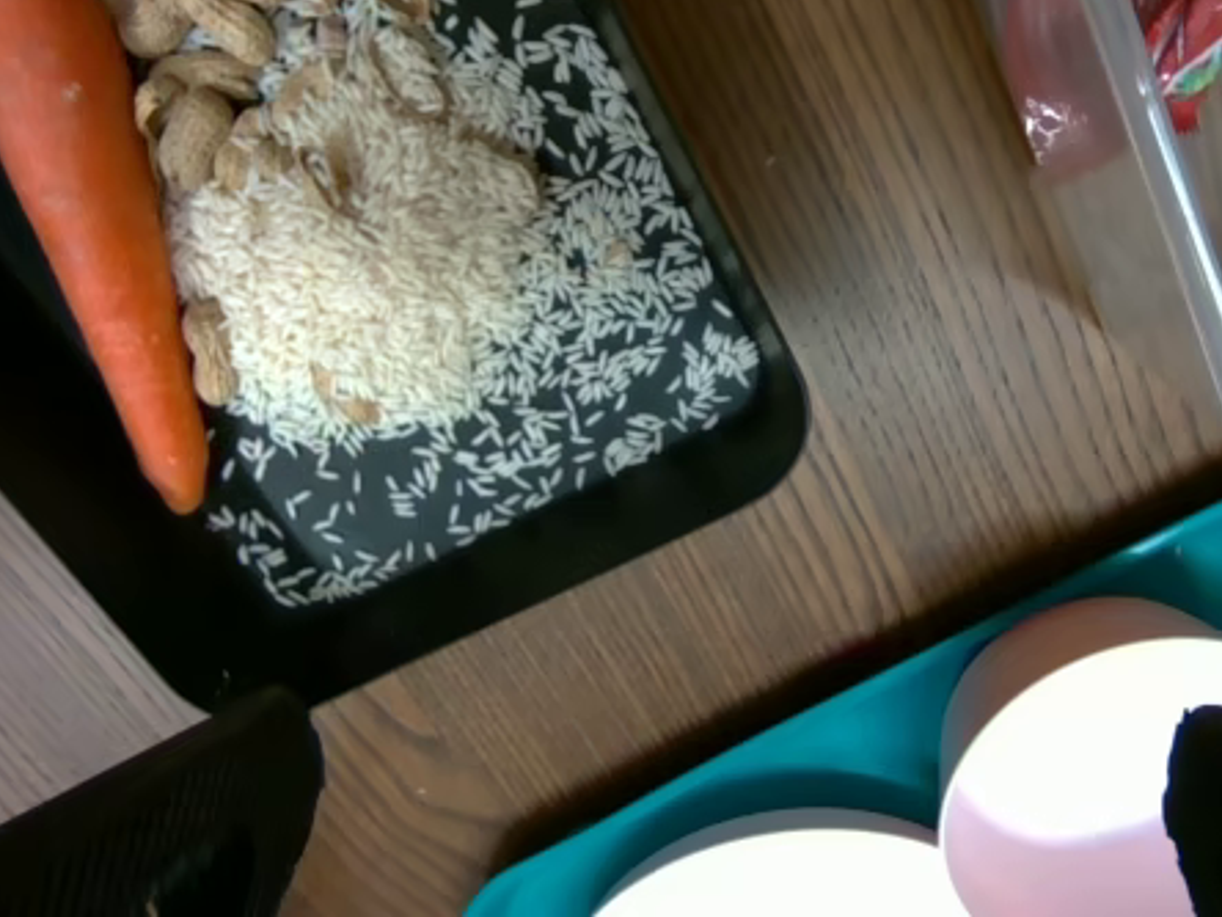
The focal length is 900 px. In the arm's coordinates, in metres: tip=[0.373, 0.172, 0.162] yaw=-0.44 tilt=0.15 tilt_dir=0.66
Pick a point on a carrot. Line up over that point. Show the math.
Carrot: at (48, 75)
Going straight down, the gripper lands at: (703, 359)
Error right in the picture ≈ -0.145 m
Error up in the picture ≈ 0.072 m
Picture right, in the arm's axes = (cos(yaw), sin(yaw)) = (cos(-0.44), sin(-0.44)) = (0.905, -0.426)
Picture up, in the arm's axes = (-sin(yaw), cos(yaw)) = (0.426, 0.905)
Move = error right × picture right + error up × picture up = -0.145 × (0.905, -0.426) + 0.072 × (0.426, 0.905) = (-0.101, 0.127) m
Goal = tip + move = (0.373, 0.172) + (-0.101, 0.127) = (0.272, 0.299) m
Distance to move = √((-0.101)² + 0.127²) = 0.162 m
Lined up to begin with (within 0.02 m)? 0.162 ≥ 0.02, so no
